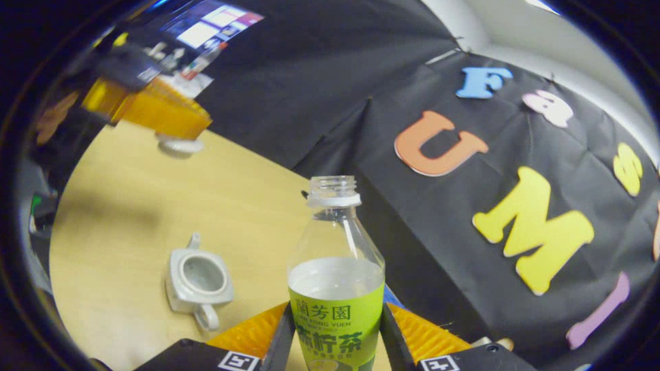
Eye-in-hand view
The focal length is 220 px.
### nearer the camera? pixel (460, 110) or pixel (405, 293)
Pixel (405, 293)

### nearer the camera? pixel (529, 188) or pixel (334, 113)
Pixel (529, 188)

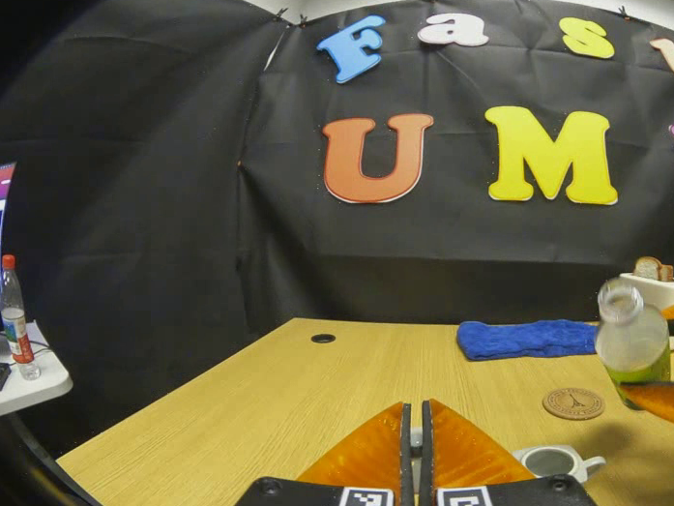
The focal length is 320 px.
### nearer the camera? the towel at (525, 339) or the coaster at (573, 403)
The coaster

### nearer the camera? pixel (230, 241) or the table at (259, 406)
The table at (259, 406)

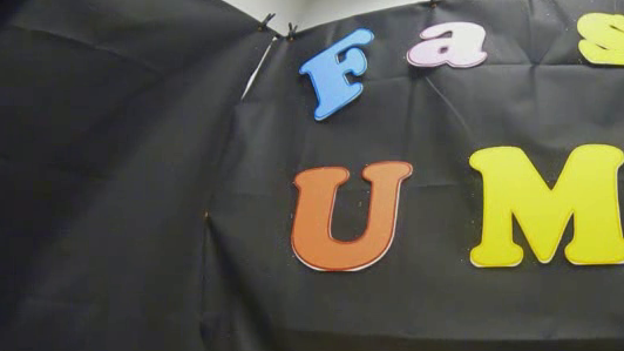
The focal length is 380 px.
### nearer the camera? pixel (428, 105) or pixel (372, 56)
Pixel (428, 105)

